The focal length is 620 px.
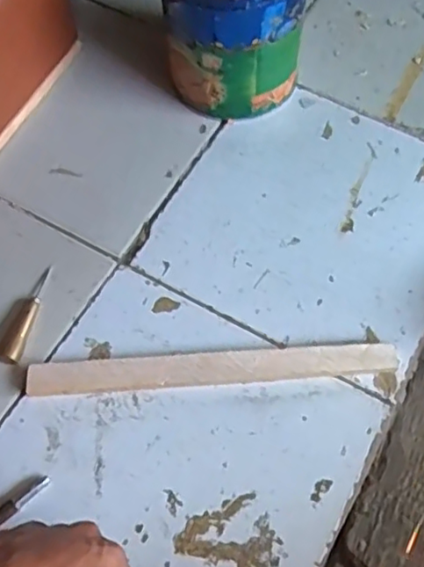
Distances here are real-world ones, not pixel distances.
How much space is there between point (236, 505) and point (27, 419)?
0.197 meters

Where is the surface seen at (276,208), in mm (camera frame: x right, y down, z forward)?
(68, -78, 642)

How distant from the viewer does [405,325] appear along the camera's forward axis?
57.8 cm

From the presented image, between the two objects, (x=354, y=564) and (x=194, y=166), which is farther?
(x=194, y=166)

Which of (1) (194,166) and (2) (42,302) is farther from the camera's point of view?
(1) (194,166)

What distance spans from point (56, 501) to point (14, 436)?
0.070 meters

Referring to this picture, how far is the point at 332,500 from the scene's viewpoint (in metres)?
0.510

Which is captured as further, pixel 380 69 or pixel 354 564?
pixel 380 69

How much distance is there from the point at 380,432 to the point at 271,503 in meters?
0.114

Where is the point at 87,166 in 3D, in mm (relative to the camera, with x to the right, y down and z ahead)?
(-133, -125, 668)

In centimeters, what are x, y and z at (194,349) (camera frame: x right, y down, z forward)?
(-1.6, 6.1, 57.4)

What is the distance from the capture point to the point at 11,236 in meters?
0.638

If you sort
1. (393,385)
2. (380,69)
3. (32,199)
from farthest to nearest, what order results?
(380,69)
(32,199)
(393,385)

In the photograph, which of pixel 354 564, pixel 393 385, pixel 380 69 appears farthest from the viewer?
pixel 380 69

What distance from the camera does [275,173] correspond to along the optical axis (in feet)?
2.177

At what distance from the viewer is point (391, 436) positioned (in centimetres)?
54.9

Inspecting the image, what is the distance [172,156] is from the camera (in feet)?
2.215

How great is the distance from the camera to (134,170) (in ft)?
2.187

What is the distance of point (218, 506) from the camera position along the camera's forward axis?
511 mm

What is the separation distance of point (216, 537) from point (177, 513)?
3.7 centimetres

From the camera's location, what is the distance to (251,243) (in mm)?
624

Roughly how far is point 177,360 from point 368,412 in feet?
0.575

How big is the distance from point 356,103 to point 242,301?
0.284 metres
